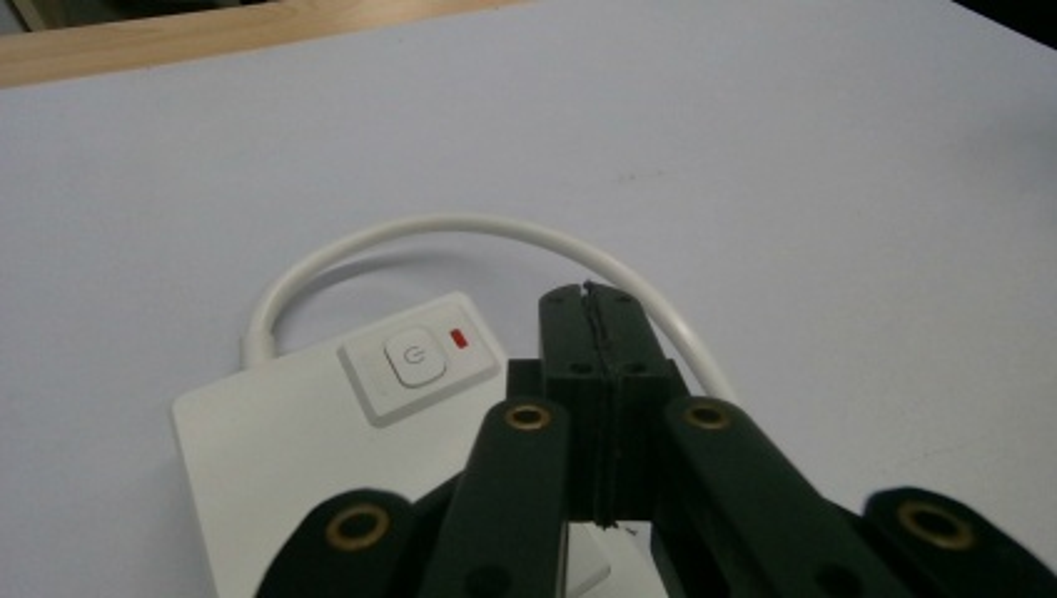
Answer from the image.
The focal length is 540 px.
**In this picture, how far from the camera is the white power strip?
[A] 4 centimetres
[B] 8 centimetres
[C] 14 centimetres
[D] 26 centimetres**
C

